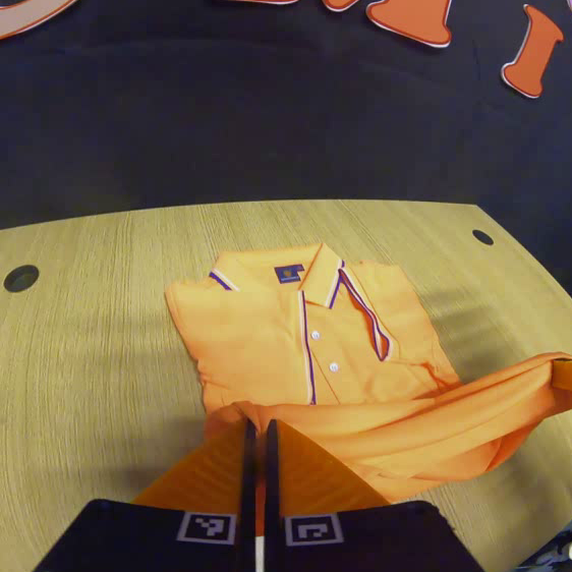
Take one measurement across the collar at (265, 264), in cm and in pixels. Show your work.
Real size ≈ 16.5 cm
Endpoints: (219, 256), (339, 278)
Size in pixels = sqrt((339 - 219)^2 + (278 - 256)^2) = 122 px
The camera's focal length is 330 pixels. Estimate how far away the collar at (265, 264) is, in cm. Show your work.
Depth = focal length * real size / size in pixels = 330 * 16.5 / 122 = 44.6 cm
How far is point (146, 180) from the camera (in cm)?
47.6
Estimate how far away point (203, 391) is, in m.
0.294
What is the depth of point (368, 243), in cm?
51.3
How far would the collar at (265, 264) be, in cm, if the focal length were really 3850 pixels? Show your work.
Depth = focal length * real size / size in pixels = 3850 * 16.5 / 122 = 520.7 cm
